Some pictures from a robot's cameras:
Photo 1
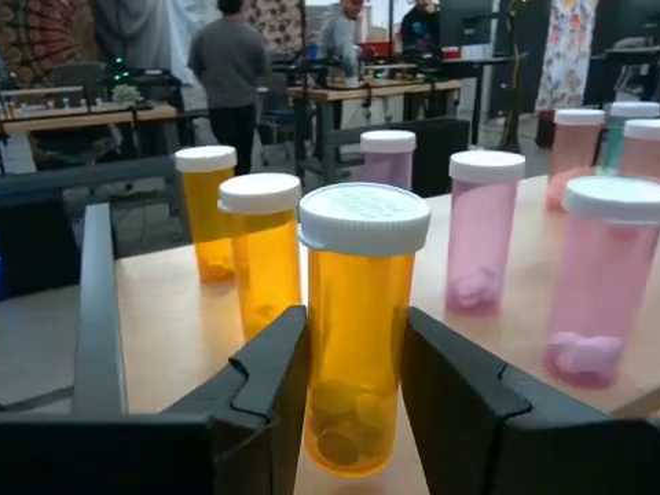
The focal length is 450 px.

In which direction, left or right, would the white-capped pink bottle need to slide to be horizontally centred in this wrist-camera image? left
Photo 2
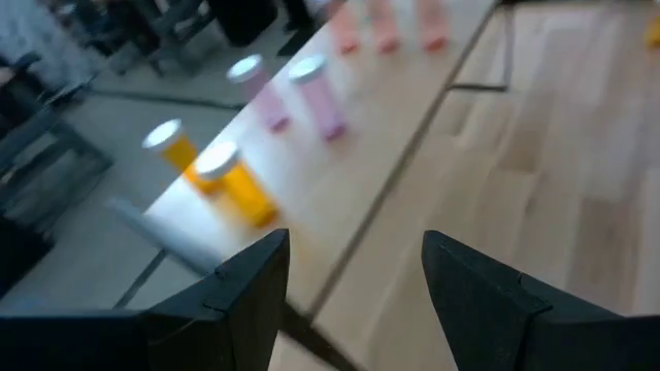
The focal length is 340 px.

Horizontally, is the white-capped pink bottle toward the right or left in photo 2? right
